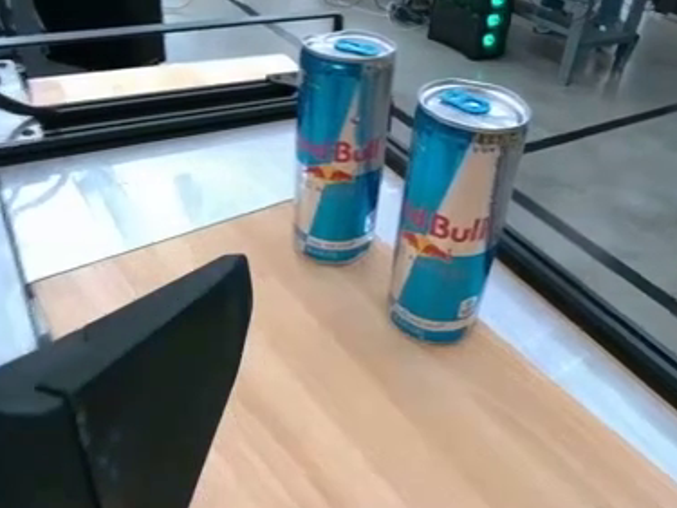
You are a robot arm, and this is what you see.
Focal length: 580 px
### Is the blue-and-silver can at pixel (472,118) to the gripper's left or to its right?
right

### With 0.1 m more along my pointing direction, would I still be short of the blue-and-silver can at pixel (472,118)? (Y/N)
Y

